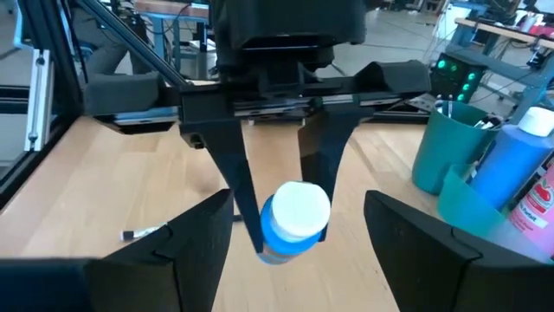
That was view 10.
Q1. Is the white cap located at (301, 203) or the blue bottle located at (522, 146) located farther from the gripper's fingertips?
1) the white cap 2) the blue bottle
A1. 2)

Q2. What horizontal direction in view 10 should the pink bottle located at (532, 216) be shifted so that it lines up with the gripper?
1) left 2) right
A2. 1)

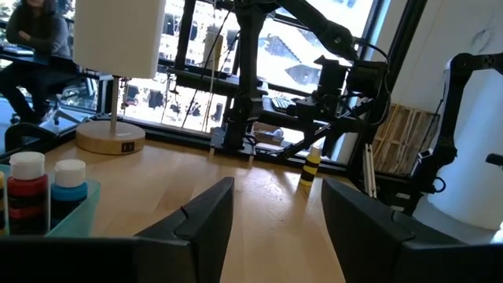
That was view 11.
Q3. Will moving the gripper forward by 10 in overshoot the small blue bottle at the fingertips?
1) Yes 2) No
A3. 1)

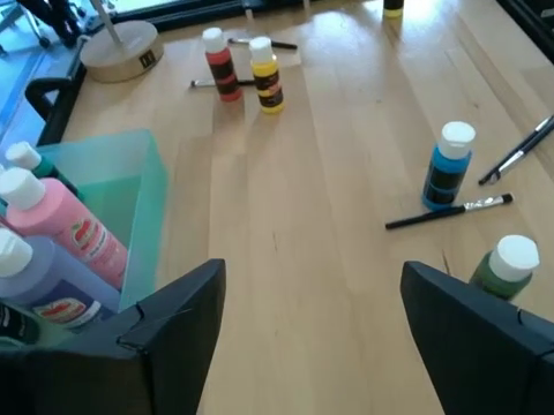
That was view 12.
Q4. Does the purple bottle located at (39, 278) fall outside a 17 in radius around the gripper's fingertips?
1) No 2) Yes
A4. 1)

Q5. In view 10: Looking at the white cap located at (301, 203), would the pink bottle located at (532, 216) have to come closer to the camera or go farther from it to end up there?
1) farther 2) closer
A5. 2)

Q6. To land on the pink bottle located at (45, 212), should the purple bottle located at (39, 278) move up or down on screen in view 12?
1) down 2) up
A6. 2)

